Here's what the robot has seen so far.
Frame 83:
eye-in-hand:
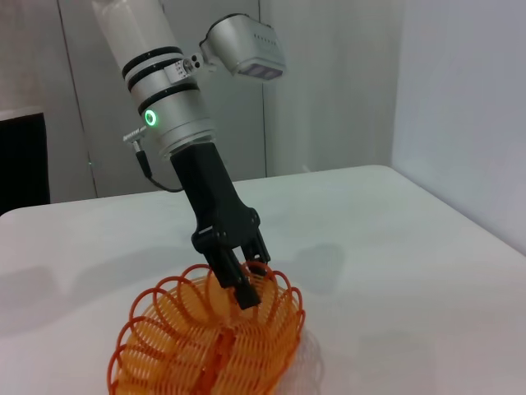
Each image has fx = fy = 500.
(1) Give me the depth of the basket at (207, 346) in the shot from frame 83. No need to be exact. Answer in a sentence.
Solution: The depth is 41 centimeters.
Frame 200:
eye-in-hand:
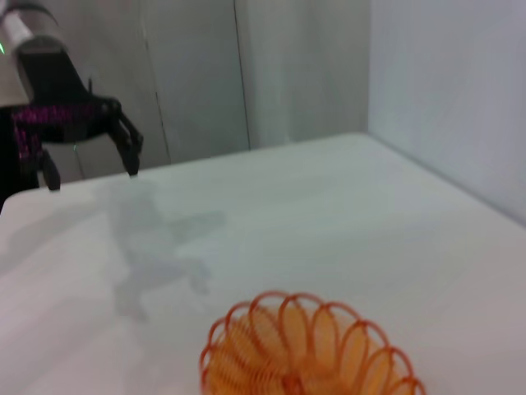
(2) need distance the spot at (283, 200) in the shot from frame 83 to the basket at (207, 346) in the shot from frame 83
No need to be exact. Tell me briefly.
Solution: Roughly 34 centimeters.
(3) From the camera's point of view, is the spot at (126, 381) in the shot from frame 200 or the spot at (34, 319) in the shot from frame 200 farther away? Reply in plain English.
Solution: The spot at (34, 319) in the shot from frame 200, by depth.
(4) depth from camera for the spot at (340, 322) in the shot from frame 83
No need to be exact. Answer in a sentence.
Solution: It's roughly 47 centimeters from the lens.
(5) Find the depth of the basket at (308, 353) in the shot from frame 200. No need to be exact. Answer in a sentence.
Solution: I'd estimate 38 centimeters.
